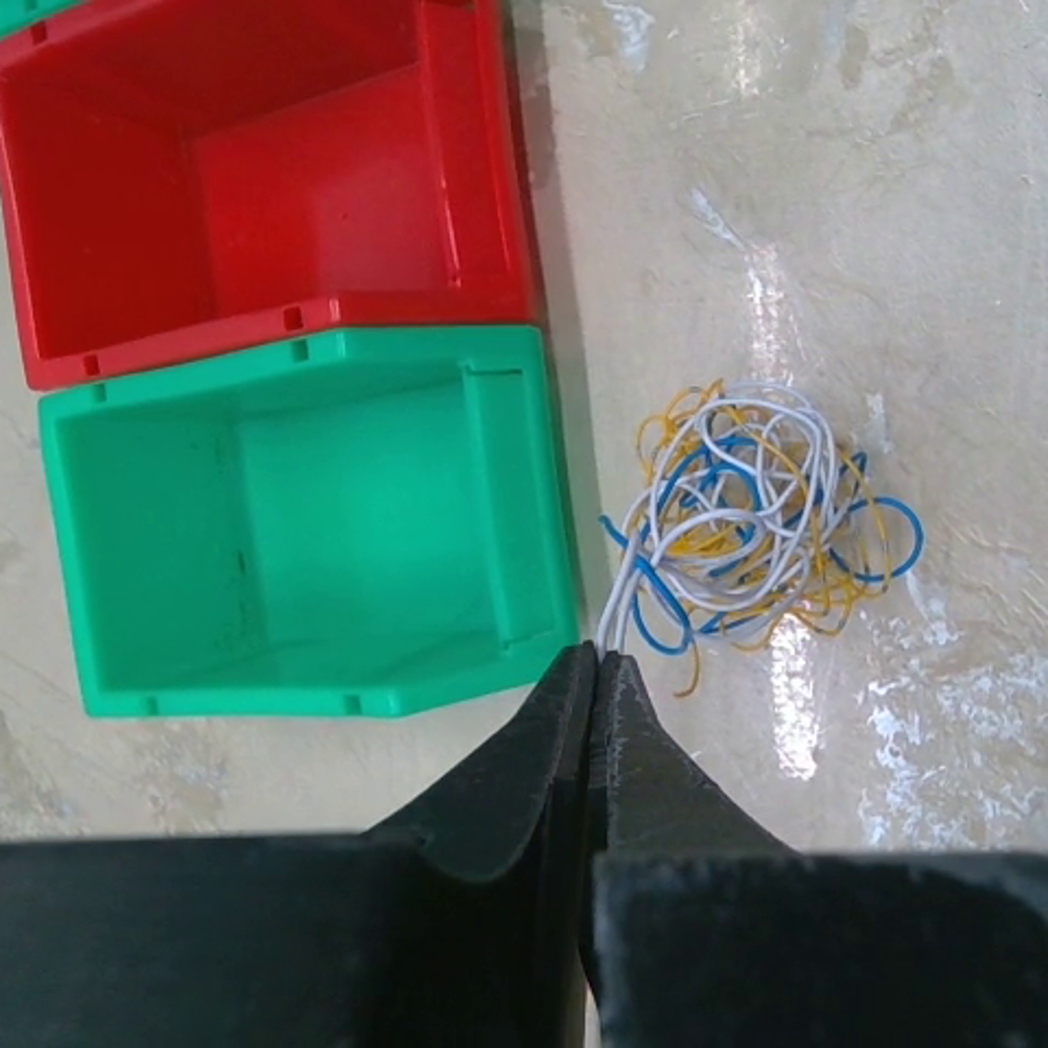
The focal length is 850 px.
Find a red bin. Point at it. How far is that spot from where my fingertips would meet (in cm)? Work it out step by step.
Where the fingertips would meet: at (598, 672), depth: about 14.8 cm
Red bin: at (230, 173), depth: about 35.4 cm
Ahead = object depth - fingertip depth = 35.4 - 14.8 = 20.6 cm
Right of the fingertips: about -16.6 cm
Down from the fingertips: about -17.5 cm
Total distance = sqrt(ahead^2 + right^2 + down^2) = sqrt(20.6^2 + (-16.6)^2 + (-17.5)^2) = 31.7 cm
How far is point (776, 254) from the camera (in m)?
0.29
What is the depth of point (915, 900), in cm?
3.3
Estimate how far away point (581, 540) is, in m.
0.32
